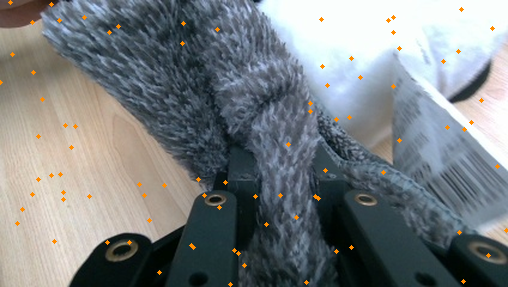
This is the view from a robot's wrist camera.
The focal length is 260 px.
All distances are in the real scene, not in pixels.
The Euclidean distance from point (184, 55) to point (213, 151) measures 4 cm.
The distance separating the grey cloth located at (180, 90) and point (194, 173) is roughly 4 cm.
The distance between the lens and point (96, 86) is 26 cm.
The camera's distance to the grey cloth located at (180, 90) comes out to 9 cm.
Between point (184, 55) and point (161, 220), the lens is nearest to point (184, 55).
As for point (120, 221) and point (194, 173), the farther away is point (120, 221).
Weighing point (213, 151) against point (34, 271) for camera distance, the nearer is point (213, 151).
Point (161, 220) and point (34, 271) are 10 cm apart.
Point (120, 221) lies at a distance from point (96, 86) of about 14 cm.
